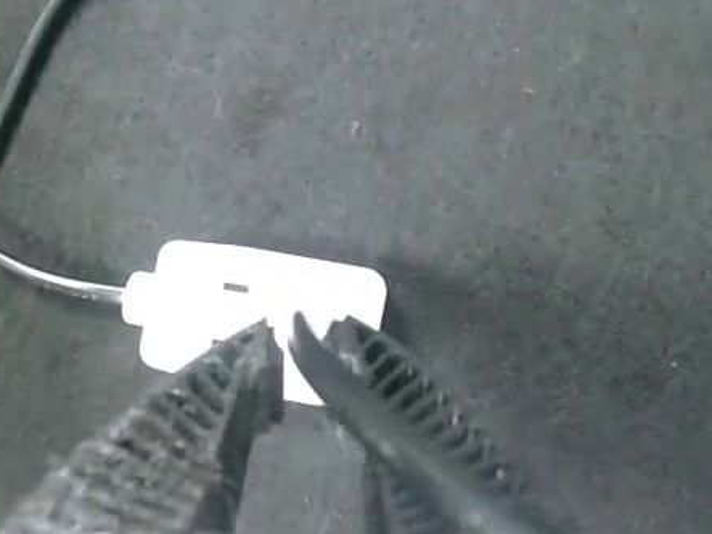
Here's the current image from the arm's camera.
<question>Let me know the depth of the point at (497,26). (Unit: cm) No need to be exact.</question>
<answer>16</answer>
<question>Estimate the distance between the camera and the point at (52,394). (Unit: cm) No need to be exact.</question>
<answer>18</answer>
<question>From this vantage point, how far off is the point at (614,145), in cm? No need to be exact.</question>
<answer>16</answer>
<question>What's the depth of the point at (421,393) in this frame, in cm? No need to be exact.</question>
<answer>11</answer>
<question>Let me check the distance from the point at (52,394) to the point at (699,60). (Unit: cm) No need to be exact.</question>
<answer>17</answer>
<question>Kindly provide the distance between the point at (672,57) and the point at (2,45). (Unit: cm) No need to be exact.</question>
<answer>16</answer>
